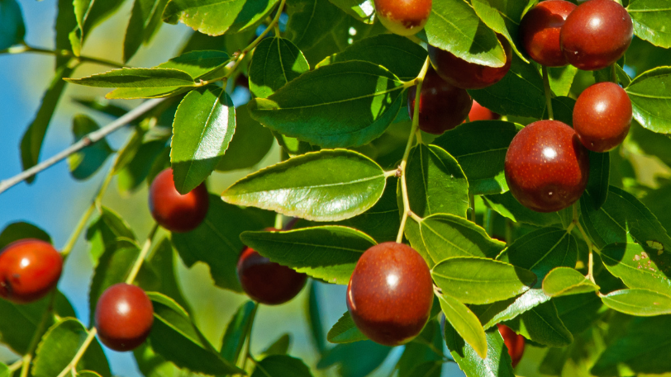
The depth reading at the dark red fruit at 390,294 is 33 cm.
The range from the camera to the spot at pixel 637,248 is 36 cm.
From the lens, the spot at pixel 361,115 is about 37 cm away.
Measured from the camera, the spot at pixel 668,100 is 35 cm away.
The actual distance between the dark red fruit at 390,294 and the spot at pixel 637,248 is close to 8 cm.
